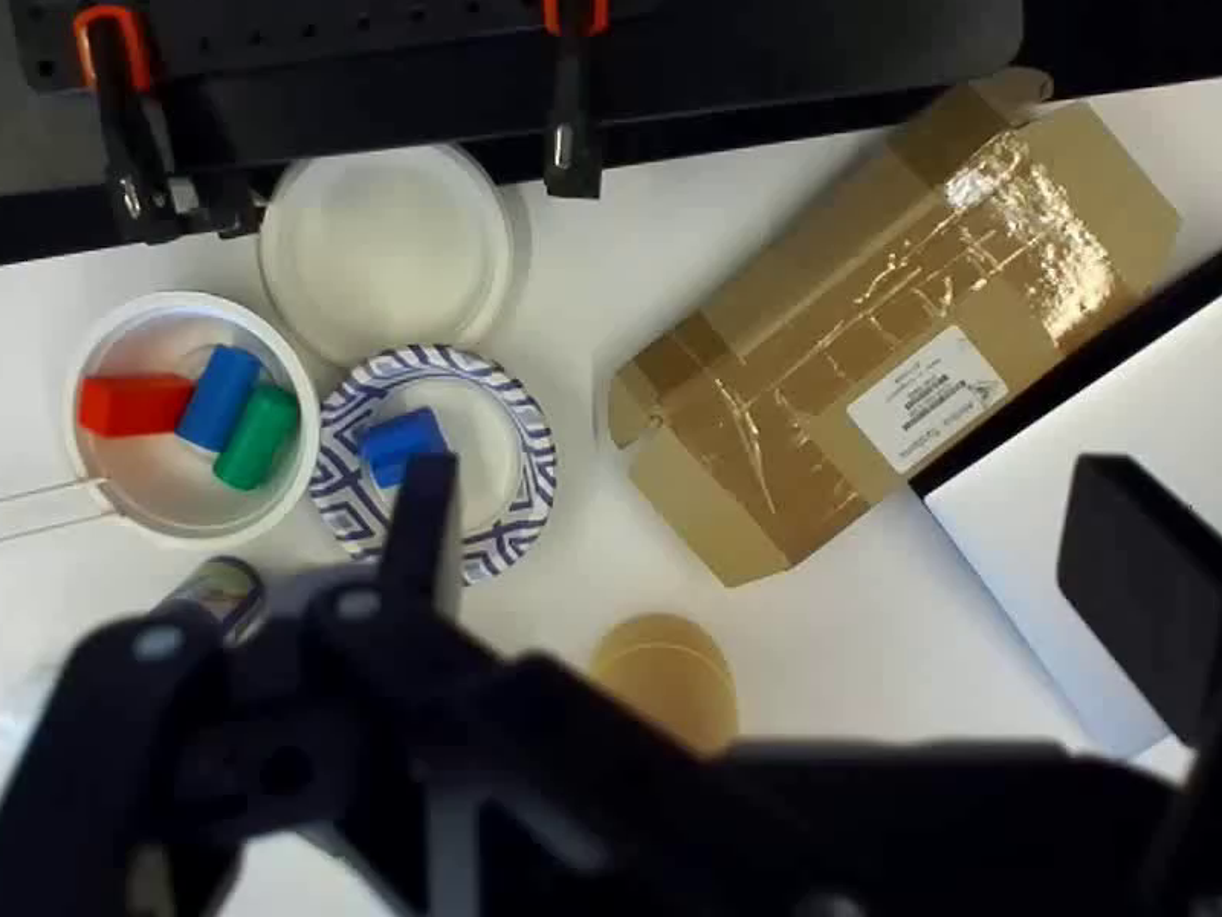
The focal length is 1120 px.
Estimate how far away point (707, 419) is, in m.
0.628
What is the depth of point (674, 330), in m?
0.672
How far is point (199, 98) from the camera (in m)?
0.537
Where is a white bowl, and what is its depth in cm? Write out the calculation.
Pixel: (156, 338)
Edge pixels: (82, 352), (305, 485)
Apparent size = √((305 - 82)² + (485 - 352)²) = 260 px
True size ≈ 15.6 cm
Depth = focal length × true size / apparent size = 1120 × 15.6 / 260 = 67.2 cm
